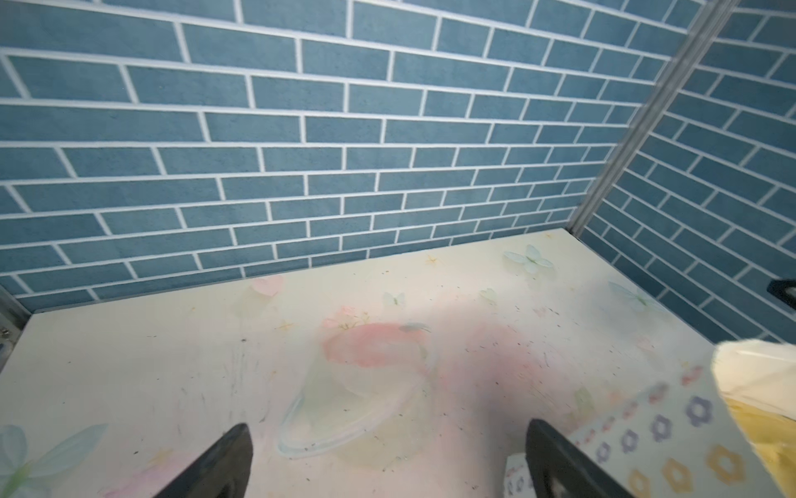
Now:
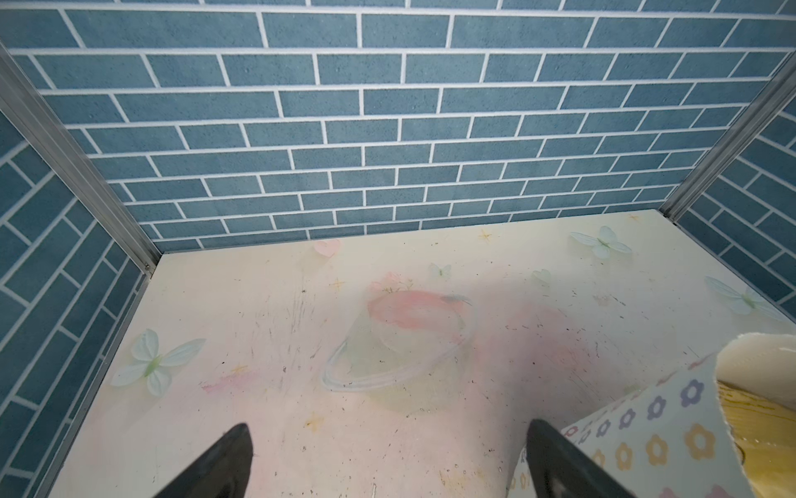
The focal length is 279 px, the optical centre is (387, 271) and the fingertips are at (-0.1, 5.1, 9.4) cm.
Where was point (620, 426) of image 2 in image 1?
[624, 450]
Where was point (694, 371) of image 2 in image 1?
[690, 387]
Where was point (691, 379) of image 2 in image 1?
[692, 396]
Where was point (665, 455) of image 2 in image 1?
[688, 479]
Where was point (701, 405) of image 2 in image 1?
[716, 425]
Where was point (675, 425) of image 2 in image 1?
[692, 448]
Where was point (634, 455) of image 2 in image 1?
[649, 480]
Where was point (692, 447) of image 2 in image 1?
[718, 472]
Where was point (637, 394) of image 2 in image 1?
[629, 411]
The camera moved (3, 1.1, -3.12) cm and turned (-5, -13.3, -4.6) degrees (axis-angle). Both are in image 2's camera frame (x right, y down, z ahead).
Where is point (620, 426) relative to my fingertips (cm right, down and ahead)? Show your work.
Match in image 1: (624, 450)
Lens distortion: small
With the camera's turn undone = (624, 450) rotated by (5, 13.3, 4.6) degrees = (724, 483)
Shift in x = 724 − 620 = 104 px
Pixels from centre = 724 − 387 = 337 px
Depth = (focal length × move right − pixels from centre × move ahead) ÷ shift = (279 × 3 − 337 × (-3.12)) ÷ 104 = (837 − (-1051.44)) ÷ 104 = 1888.44 ÷ 104 = 18.2 cm
Right of the camera ≈ 15.3 cm
Down from the camera ≈ 9.4 cm
From the fingertips = (right, down, depth) − fingertips = (15.3, 9.4, 18.2) − (-0.1, 5.1, 9.4) = (15.4, 4.3, 8.8) cm
If I closed now, would that point be between the fingertips? no
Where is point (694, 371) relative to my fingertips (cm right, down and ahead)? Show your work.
Match in image 1: (690, 387)
Lens distortion: small
With the camera's turn undone = (690, 387) rotated by (5, 13.3, 4.6) degrees = (846, 429)
Shift in x = 846 − 694 = 152 px
Pixels from centre = 846 − 387 = 459 px
Depth = (focal length × move right − pixels from centre × move ahead) ÷ shift = (279 × 3 − 459 × (-3.12)) ÷ 152 = (837 − (-1432.08)) ÷ 152 = 2269.08 ÷ 152 = 14.9 cm
Right of the camera ≈ 16.5 cm
Down from the camera ≈ 4.9 cm
From the fingertips = (right, down, depth) − fingertips = (16.5, 4.9, 14.9) − (-0.1, 5.1, 9.4) = (16.6, -0.2, 5.5) cm
If I closed now, would that point be between the fingertips? no
